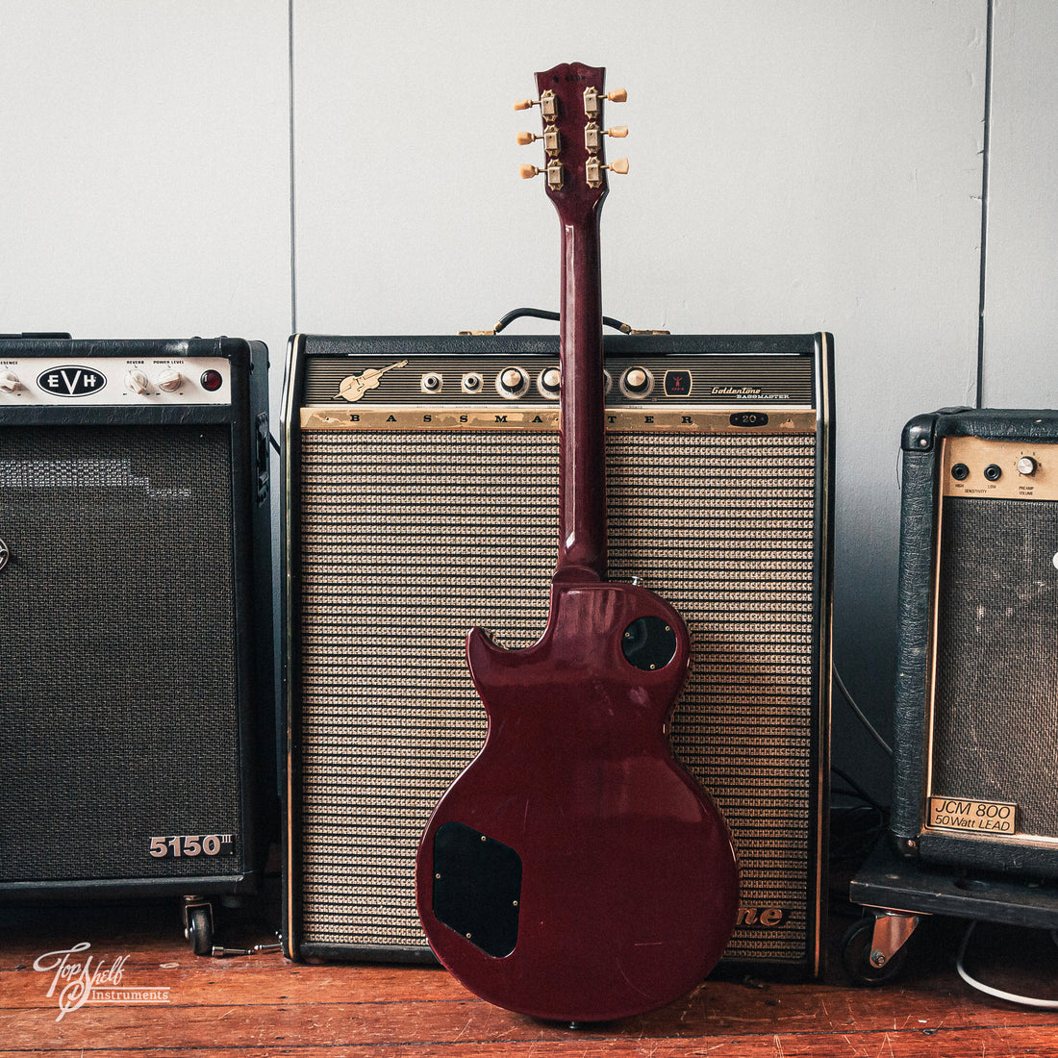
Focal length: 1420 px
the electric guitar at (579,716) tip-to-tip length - 3.3 feet
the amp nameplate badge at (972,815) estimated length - 0.3 feet
